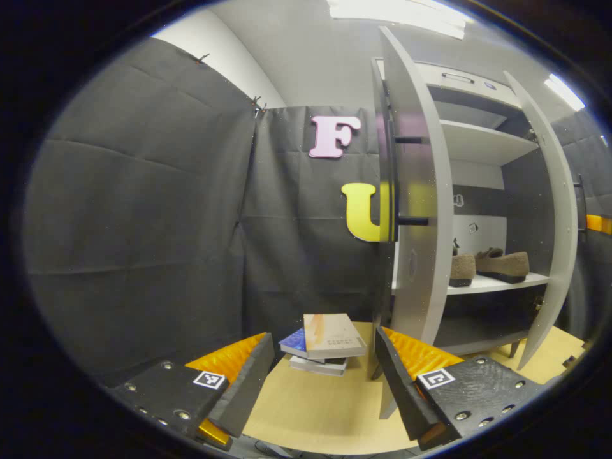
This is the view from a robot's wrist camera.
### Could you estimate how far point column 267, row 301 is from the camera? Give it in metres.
approx. 1.045 metres

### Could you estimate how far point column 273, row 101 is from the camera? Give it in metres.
approx. 2.258 metres

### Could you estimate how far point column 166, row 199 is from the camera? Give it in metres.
approx. 0.635 metres

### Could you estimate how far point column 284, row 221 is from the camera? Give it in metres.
approx. 1.051 metres

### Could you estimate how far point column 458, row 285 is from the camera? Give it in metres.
approx. 0.365 metres

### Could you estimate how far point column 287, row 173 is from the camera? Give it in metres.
approx. 1.067 metres

